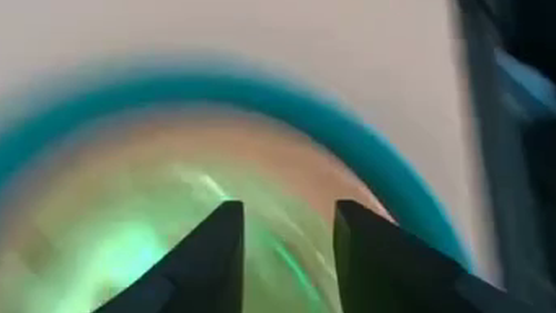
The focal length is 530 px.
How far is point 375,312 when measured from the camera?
84 mm

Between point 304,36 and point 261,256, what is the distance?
0.125 m

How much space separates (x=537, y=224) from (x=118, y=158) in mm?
223

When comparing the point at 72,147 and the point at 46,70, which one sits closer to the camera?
the point at 72,147

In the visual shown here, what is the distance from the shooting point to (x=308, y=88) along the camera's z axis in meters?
0.282

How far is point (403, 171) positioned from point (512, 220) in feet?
0.275

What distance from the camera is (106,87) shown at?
0.254 meters

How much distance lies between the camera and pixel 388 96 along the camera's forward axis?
0.947 feet

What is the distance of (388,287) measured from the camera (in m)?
0.079

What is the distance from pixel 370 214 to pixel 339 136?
0.148 m

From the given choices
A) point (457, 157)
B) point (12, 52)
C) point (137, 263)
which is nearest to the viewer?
point (137, 263)

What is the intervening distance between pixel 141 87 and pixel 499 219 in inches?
7.71

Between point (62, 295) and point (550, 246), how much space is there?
0.814ft

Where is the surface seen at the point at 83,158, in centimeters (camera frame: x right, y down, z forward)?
(-8.0, 0.1, 21.3)

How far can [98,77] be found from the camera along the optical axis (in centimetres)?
26.3

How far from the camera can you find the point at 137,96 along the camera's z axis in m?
0.246

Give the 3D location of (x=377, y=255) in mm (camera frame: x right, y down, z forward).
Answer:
(15, 15, 83)

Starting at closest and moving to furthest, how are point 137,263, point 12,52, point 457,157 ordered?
point 137,263 < point 12,52 < point 457,157

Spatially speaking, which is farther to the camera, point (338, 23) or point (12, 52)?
point (338, 23)

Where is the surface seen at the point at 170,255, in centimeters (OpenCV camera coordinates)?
(-1.6, 1.5, 7.8)

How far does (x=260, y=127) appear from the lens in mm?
230

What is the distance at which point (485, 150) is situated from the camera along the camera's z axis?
0.291 metres

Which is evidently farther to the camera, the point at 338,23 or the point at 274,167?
the point at 338,23
